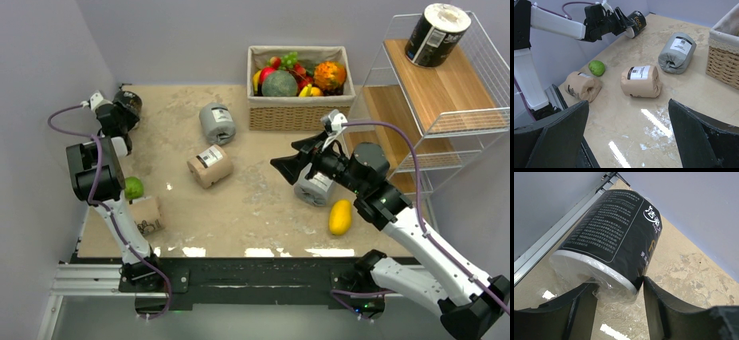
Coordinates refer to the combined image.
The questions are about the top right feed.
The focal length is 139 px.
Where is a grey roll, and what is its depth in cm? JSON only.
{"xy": [677, 52], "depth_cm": 45.3}
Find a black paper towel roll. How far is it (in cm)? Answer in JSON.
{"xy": [637, 23], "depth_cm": 70.5}
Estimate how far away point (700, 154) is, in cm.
8.3
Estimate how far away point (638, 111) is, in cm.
49.0
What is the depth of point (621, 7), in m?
0.768
